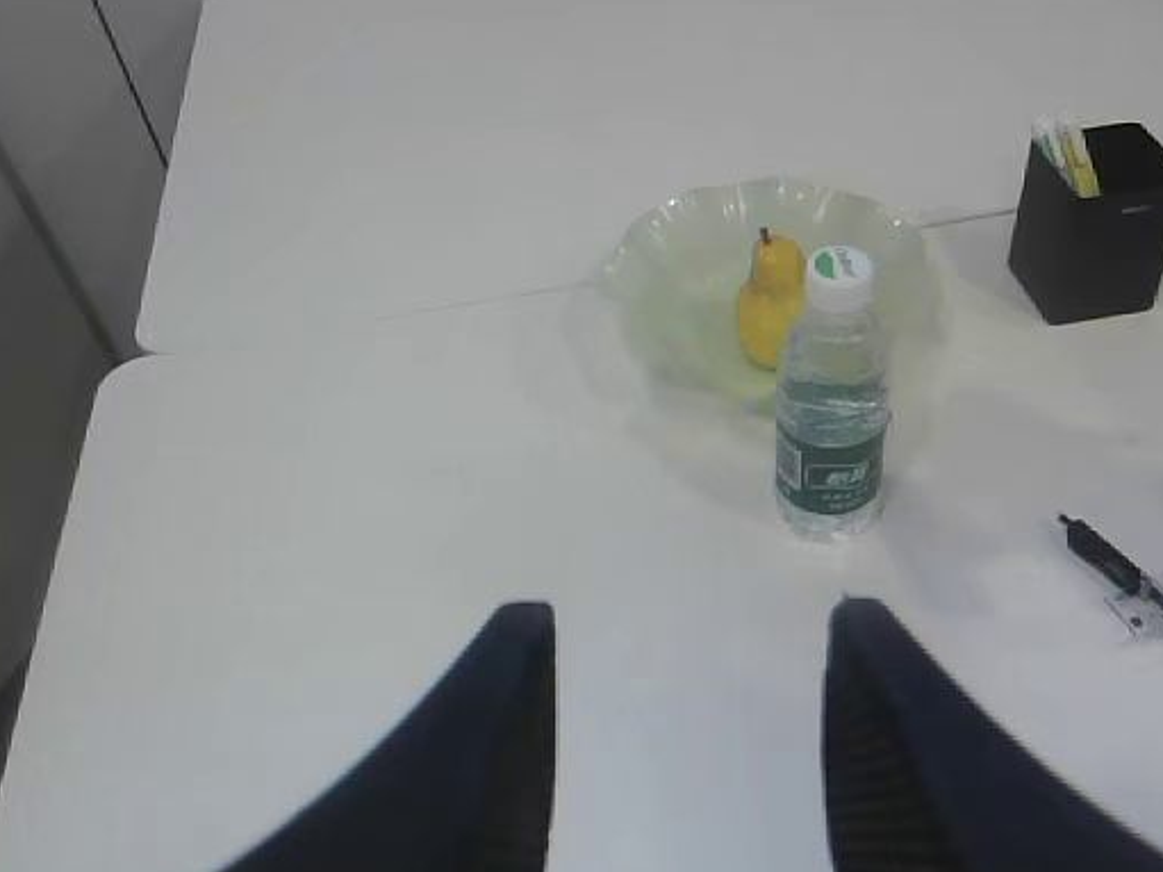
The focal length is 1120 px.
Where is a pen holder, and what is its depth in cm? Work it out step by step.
Position in the image: (1089, 258)
Edges: (1079, 320), (1118, 125)
Apparent span = sqrt((1118 - 1079)**2 + (320 - 125)**2) = 199 px
Physical span ~ 12.8 cm
Depth = focal length * physical span / apparent span = 1120 * 12.8 / 199 = 72.0 cm
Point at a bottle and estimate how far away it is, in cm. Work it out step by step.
Position in the image: (831, 367)
Edges: (779, 393), (886, 393)
Apparent span = 886 - 779 = 107 px
Physical span ~ 5.3 cm
Depth = focal length * physical span / apparent span = 1120 * 5.3 / 107 = 55.5 cm
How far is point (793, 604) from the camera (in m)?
0.60
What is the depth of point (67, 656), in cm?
60.2
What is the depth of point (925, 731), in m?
0.09
